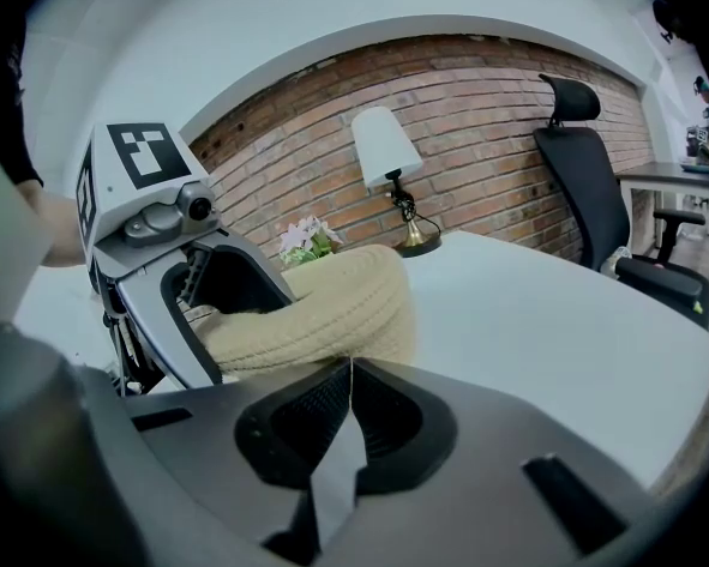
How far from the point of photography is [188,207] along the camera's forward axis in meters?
0.09

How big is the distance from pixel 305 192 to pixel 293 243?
209 millimetres

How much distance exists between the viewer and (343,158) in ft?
1.62

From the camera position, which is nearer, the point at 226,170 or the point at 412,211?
the point at 412,211

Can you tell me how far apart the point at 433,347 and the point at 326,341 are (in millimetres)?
141

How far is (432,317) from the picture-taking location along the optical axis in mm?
229

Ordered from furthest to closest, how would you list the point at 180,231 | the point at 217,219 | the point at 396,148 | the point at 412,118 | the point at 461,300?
the point at 412,118
the point at 396,148
the point at 461,300
the point at 217,219
the point at 180,231

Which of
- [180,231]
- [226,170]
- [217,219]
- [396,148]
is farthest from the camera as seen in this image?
[226,170]

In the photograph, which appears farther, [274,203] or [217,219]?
[274,203]

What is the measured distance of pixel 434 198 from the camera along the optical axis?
0.52m

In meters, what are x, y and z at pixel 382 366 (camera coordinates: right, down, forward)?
(0.016, 0.047, 0.099)

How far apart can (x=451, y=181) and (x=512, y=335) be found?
1.760 feet

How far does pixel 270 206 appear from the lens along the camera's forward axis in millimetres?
561

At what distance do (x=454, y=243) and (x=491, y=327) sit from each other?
1.054 ft

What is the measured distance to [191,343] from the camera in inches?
3.06

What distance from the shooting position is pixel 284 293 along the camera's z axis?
156 millimetres

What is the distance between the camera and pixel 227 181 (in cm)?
53.2

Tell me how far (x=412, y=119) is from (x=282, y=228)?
0.56 metres

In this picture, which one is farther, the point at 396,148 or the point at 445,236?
the point at 445,236

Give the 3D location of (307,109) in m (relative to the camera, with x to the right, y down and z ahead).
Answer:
(-0.149, -0.566, 0.435)

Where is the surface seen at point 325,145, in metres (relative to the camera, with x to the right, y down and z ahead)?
(-0.089, -0.436, 0.481)

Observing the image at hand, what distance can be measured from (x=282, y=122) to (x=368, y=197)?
0.40m

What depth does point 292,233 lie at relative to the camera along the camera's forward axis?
496 mm
